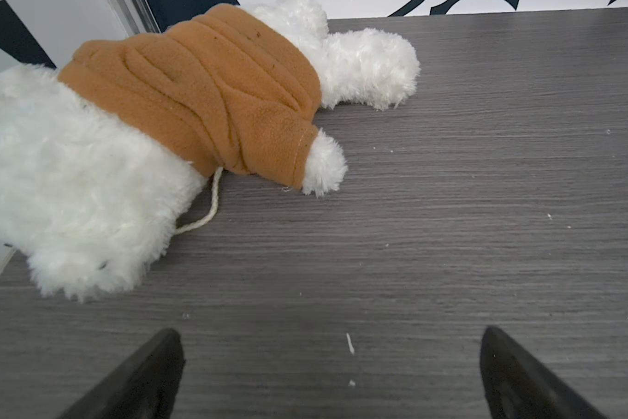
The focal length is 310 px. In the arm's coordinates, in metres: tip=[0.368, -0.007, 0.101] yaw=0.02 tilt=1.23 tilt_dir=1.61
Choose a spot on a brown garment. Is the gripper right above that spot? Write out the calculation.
Brown garment: at (159, 122)
Where the gripper would land: (331, 404)
Gap right in the picture ≈ -0.094 m
Gap up in the picture ≈ 0.114 m
Picture right, in the arm's axes = (cos(yaw), sin(yaw)) = (cos(0.02), sin(0.02)) = (1.000, 0.020)
Picture up, in the arm's axes = (-sin(yaw), cos(yaw)) = (-0.020, 1.000)
Move = gap right × picture right + gap up × picture up = -0.094 × (1.000, 0.020) + 0.114 × (-0.020, 1.000) = (-0.096, 0.112) m
Goal = tip + move = (0.368, -0.007) + (-0.096, 0.112) = (0.272, 0.105) m
Length of the move = √((-0.096)² + 0.112²) = 0.148 m
Lined up (within 0.02 m)? 0.148 ≥ 0.02, so no
